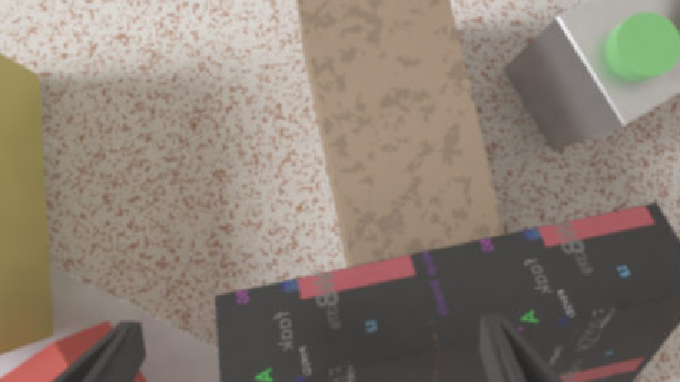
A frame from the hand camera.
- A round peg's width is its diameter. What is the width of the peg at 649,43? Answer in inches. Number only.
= 0.7
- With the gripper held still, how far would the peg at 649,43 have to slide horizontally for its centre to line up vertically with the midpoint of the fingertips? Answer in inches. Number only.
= 4.7
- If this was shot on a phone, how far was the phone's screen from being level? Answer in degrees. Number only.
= 4
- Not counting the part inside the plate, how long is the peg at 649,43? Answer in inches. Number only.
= 0.3
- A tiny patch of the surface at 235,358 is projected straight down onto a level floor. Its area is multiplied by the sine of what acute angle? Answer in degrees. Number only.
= 58
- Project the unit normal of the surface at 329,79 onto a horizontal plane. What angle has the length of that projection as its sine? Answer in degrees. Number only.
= 0
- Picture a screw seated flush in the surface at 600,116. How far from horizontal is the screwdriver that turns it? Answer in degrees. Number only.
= 0
